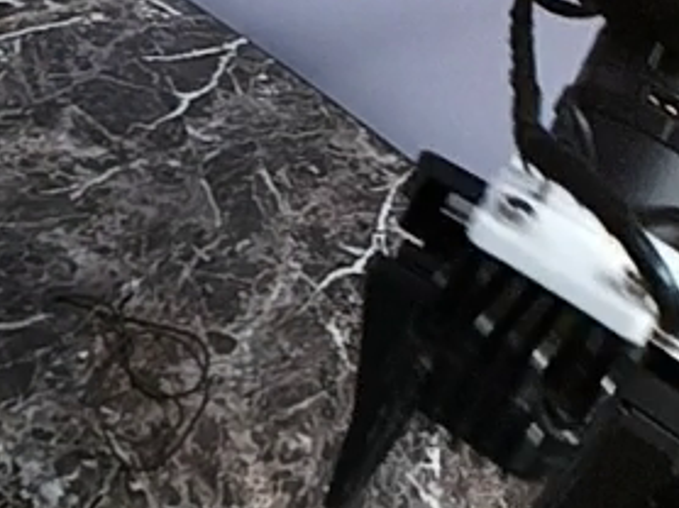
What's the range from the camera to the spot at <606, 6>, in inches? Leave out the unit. 7.6
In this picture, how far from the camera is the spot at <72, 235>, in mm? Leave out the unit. 436
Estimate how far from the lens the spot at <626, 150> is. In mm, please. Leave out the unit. 205
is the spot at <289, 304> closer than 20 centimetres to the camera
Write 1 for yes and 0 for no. 0
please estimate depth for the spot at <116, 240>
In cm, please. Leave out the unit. 44.9
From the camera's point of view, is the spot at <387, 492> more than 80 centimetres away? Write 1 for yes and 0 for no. 0
